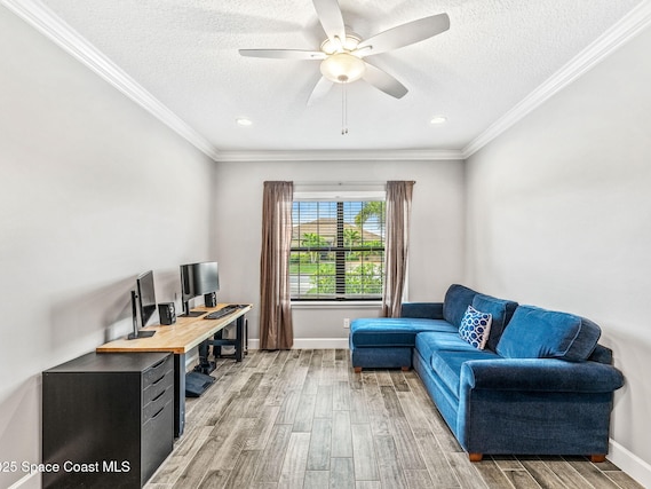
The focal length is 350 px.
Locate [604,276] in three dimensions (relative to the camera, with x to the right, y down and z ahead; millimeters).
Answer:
(1825, 208, 2196)

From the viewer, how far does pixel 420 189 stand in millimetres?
4795

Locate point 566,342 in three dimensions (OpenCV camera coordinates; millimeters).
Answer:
(1575, 640, 2201)

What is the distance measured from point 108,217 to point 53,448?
4.91 ft

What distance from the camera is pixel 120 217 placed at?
2.83 m

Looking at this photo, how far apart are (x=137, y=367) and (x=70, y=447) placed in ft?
1.75

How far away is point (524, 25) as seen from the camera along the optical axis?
204 centimetres

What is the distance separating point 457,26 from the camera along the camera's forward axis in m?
2.06

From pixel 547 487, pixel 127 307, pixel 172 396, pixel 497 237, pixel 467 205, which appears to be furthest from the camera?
pixel 467 205

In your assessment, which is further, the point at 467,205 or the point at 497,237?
the point at 467,205

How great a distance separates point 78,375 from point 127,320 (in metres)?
0.91

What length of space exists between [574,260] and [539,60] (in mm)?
1458

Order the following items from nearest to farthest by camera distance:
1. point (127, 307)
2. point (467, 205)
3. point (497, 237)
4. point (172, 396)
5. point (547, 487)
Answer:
point (547, 487), point (172, 396), point (127, 307), point (497, 237), point (467, 205)

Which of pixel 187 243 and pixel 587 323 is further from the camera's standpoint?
pixel 187 243

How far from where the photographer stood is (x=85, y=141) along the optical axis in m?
2.43

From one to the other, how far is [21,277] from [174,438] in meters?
1.47

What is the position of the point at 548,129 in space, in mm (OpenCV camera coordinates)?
(1856, -951, 2814)

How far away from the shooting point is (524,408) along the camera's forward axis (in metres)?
2.20

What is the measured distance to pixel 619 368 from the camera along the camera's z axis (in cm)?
212

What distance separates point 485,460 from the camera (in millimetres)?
2259

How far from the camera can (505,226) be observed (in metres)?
3.57

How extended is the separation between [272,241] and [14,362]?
122 inches

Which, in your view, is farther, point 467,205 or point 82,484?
point 467,205
